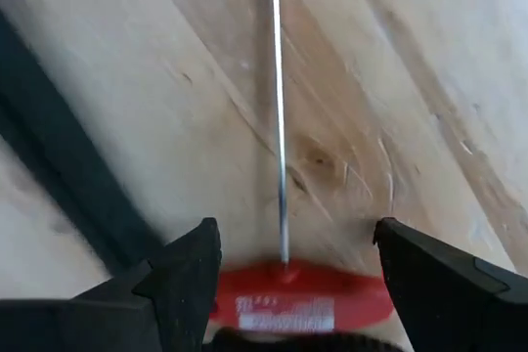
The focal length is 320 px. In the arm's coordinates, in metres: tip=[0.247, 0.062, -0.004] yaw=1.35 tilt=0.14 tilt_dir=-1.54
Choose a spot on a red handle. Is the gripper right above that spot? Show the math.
Red handle: at (303, 297)
Where the gripper would land: (301, 221)
Gap right in the picture ≈ 0.002 m
Gap up in the picture ≈ -0.028 m
Picture right, in the arm's axes = (cos(yaw), sin(yaw)) = (cos(1.35), sin(1.35)) = (0.219, 0.976)
Picture up, in the arm's axes = (-sin(yaw), cos(yaw)) = (-0.976, 0.219)
Move = gap right * picture right + gap up * picture up = 0.002 * (0.219, 0.976) + (-0.028) * (-0.976, 0.219) = (0.028, -0.004) m
Target = tip + move = (0.247, 0.062) + (0.028, -0.004) = (0.275, 0.058) m
Length of the move = sqrt(0.028^2 + (-0.004)^2) = 0.028 m
Lined up (within 0.02 m)? 0.028 >= 0.02, so no
